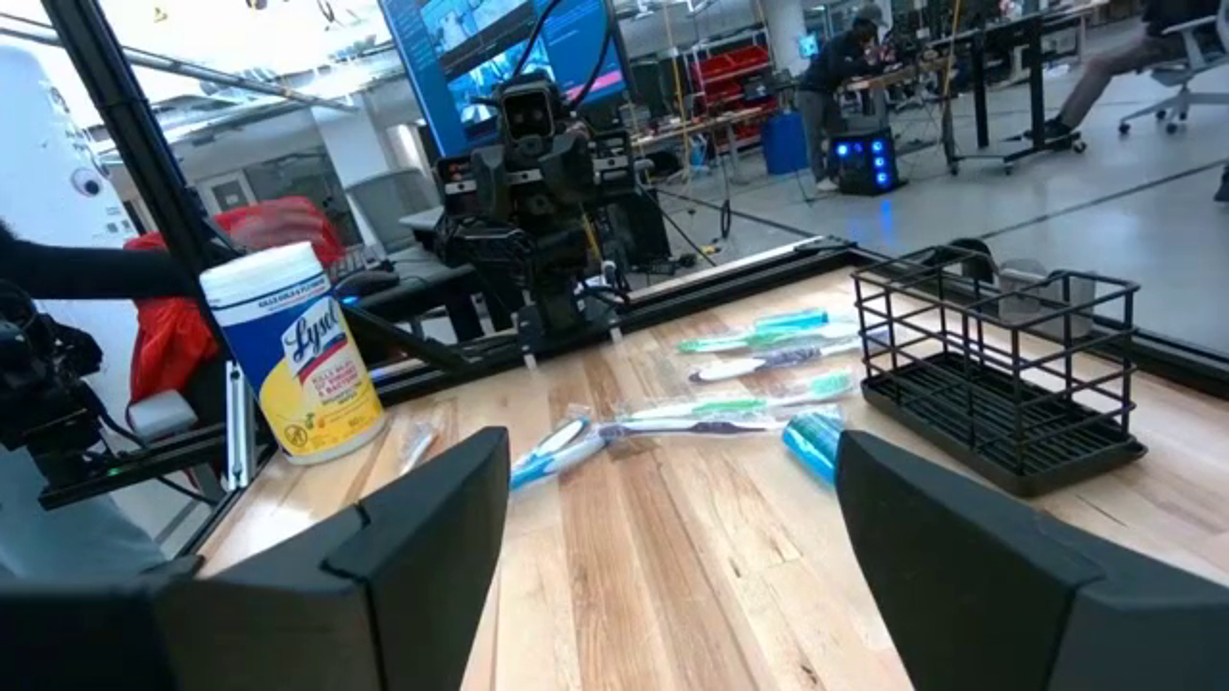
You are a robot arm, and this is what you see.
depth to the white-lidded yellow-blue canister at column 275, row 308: 58.9 cm
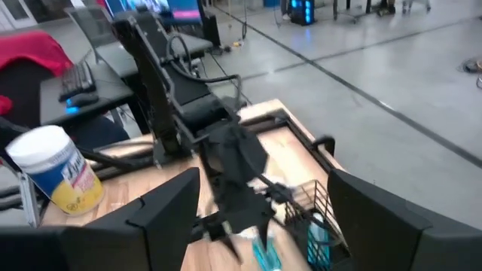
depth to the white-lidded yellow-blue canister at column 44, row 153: 51.3 cm
